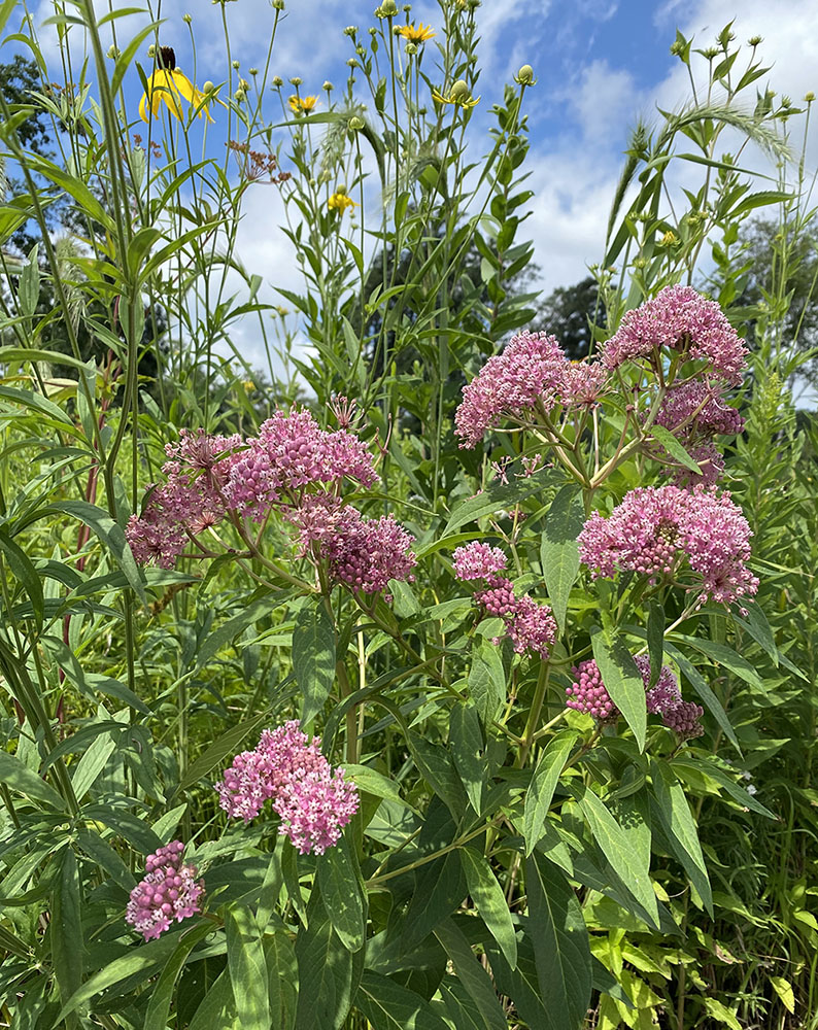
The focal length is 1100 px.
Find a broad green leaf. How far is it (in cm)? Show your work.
Position in the image: (67, 925)
Endpoints: (67, 999), (69, 847)
Apparent size = √((69 − 67)² + (999 − 847)²) = 152 px
Actual size ≈ 7.2 cm
Distance from the camera = focal length × actual size ÷ apparent size = 1100 × 7.2 ÷ 152 = 52.1 cm
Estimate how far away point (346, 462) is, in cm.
56.0
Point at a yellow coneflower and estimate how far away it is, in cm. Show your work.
Position in the image: (170, 90)
Endpoints: (159, 48), (208, 121)
Apparent size = √((208 − 159)² + (121 − 48)²) = 88 px
Actual size ≈ 6.4 cm
Distance from the camera = focal length × actual size ÷ apparent size = 1100 × 6.4 ÷ 88 = 80.0 cm
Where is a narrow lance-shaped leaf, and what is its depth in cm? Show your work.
Position in the image: (561, 548)
Endpoints: (560, 630), (567, 486)
Apparent size = √((567 − 560)² + (630 − 486)²) = 144 px
Actual size ≈ 7.3 cm
Distance from the camera = focal length × actual size ÷ apparent size = 1100 × 7.3 ÷ 144 = 55.8 cm
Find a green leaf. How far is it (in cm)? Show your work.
Position in the image: (681, 829)
Endpoints: (656, 761), (712, 916)
Apparent size = √((712 − 656)² + (916 − 761)²) = 165 px
Actual size ≈ 8.1 cm
Distance from the camera = focal length × actual size ÷ apparent size = 1100 × 8.1 ÷ 165 = 54.0 cm
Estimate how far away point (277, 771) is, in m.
0.504
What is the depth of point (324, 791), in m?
0.490
